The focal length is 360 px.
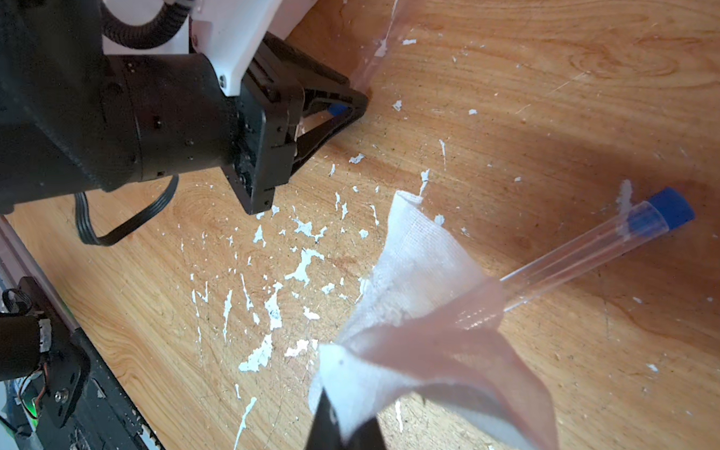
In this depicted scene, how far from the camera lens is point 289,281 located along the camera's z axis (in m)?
0.272

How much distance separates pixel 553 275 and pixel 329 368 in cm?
15.5

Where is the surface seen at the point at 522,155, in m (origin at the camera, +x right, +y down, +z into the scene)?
(0.091, -0.037, 0.206)

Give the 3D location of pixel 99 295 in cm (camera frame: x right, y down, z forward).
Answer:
(-28.3, 7.1, 38.8)

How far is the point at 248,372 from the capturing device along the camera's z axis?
11.04 inches

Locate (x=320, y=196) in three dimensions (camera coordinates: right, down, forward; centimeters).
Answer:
(-3.0, -2.0, 26.7)

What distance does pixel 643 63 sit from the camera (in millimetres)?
183

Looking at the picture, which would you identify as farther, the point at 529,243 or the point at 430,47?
the point at 430,47

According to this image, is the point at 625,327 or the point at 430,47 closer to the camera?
the point at 625,327

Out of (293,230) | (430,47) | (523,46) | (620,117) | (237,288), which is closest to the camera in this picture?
(620,117)

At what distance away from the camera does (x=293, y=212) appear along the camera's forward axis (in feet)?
0.906

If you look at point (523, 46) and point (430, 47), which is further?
point (430, 47)

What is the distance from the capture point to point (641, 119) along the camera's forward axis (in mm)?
182

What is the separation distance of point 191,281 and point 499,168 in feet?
0.878

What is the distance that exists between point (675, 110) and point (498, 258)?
10.6 centimetres

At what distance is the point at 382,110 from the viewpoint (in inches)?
9.81

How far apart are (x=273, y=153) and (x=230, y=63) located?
4.3cm

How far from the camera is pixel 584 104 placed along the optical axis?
19.4 centimetres

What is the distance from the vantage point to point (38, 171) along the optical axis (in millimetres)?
134

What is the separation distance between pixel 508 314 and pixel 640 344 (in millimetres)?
56

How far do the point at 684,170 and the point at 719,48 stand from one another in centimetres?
5.6

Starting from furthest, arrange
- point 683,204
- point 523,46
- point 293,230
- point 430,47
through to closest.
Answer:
point 293,230 → point 430,47 → point 523,46 → point 683,204

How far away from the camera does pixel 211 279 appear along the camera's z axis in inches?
12.20
